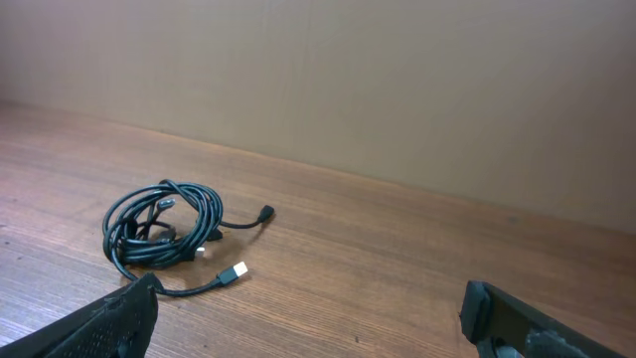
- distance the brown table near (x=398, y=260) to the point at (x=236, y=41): 49 centimeters.
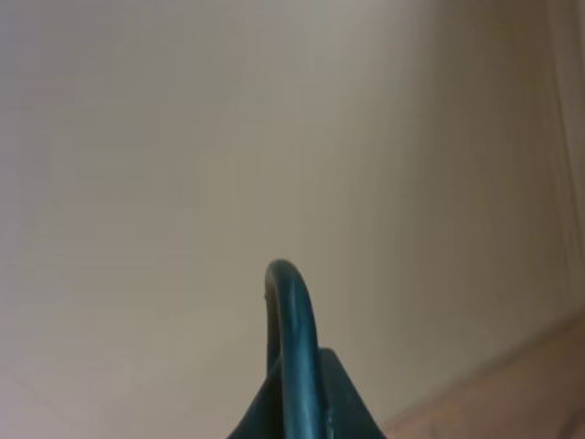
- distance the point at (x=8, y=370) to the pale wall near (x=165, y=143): 34 centimeters.
